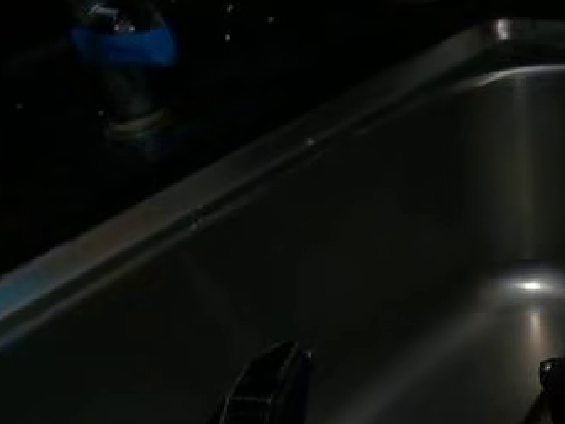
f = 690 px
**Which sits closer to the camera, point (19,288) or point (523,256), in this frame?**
point (19,288)

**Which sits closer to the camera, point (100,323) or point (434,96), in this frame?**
point (100,323)

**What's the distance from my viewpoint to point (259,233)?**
404 millimetres

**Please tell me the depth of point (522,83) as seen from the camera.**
454 millimetres

